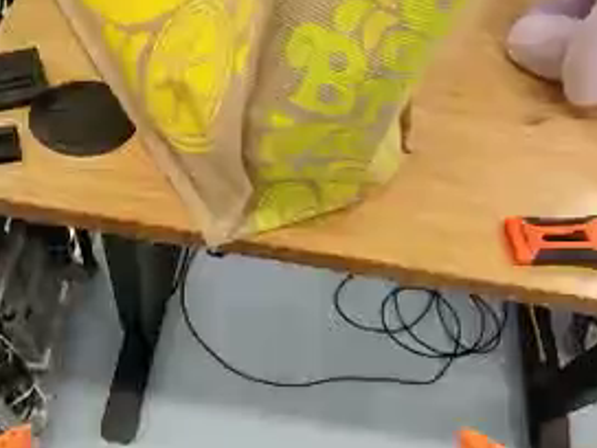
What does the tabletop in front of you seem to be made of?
It seems to be made of wood.
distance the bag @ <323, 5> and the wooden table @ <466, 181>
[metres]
0.270
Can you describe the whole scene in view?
A wooden table holds a tan mesh-like bag with yellow and green printed shapes, along with some black items on the left, an orange and black object on the right and part of a pale purple object at the top right. Below the table are dark legs and a loosely coiled black cable over a grey-blue floor. Bits of orange show at the bottom edge of the view.
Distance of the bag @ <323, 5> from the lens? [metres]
0.295
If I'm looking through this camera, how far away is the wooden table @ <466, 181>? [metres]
0.514
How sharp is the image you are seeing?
Somewhat blurry and soft.
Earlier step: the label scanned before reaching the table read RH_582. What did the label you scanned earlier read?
The label read RH_582.
